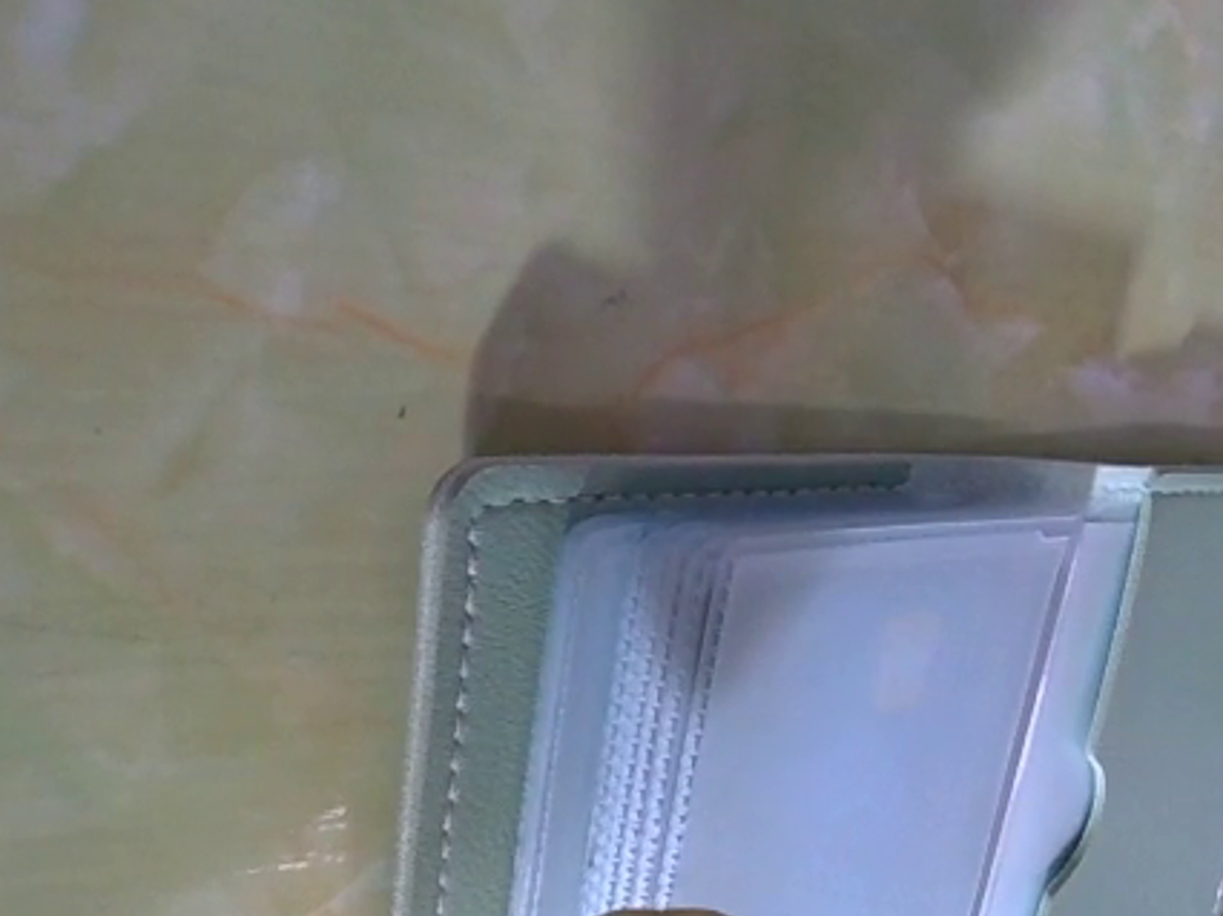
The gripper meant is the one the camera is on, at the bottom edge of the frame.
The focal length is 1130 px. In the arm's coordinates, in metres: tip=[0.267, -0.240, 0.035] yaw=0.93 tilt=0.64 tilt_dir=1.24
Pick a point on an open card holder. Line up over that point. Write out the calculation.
Open card holder: pixel (877, 722)
Where the gripper would land: (583, 834)
Offset right in the image ≈ 0.035 m
Offset up in the image ≈ 0.003 m
Image right, in the arm's axes = (cos(yaw), sin(yaw)) = (cos(0.93), sin(0.93)) = (0.598, 0.802)
Image up, in the arm's axes = (-sin(yaw), cos(yaw)) = (-0.802, 0.598)
Move = offset right × image right + offset up × image up = 0.035 × (0.598, 0.802) + 0.003 × (-0.802, 0.598) = (0.019, 0.030) m
New position = tip + move = (0.267, -0.240) + (0.019, 0.030) = (0.286, -0.210) m
Length of the move = √(0.019² + 0.030²) = 0.036 m
Already lined up (within 0.02 m)? 0.036 ≥ 0.02, so no
